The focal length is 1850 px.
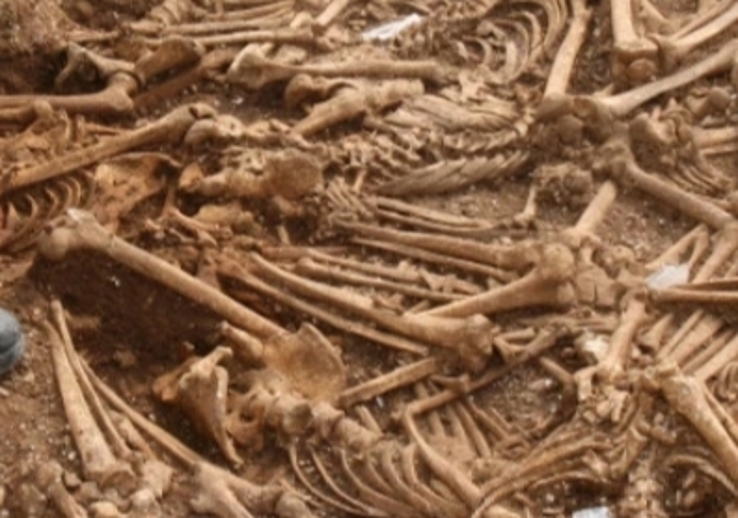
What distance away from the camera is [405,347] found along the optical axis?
431 centimetres

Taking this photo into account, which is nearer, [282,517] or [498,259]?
[282,517]

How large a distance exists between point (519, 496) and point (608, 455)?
212mm

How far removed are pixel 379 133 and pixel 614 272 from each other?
81 centimetres

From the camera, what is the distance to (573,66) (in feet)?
17.0

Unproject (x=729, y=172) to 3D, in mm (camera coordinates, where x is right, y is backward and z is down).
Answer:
(922, -4857, -224)

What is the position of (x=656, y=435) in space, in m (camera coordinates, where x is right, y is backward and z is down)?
(0.60, -3.98, 0.37)

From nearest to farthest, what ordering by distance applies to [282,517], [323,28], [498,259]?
1. [282,517]
2. [498,259]
3. [323,28]

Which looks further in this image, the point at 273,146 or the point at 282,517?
the point at 273,146

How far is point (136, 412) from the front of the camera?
4.08 m

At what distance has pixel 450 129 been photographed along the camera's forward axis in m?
4.96

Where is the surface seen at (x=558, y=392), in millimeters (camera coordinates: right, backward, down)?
(424, -4253, 300)

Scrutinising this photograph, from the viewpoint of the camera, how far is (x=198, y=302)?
4288 mm

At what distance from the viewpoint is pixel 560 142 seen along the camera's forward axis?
16.2 ft

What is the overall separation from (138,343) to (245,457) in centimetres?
43

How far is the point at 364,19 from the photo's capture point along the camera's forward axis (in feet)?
18.0

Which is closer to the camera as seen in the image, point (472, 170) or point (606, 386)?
point (606, 386)

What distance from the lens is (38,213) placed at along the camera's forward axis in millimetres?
4532

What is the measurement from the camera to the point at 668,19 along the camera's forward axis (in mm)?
5481

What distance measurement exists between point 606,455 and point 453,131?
1.29 meters

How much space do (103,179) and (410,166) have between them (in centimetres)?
81

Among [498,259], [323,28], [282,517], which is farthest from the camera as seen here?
[323,28]

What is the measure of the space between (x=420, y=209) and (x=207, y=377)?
3.03 ft
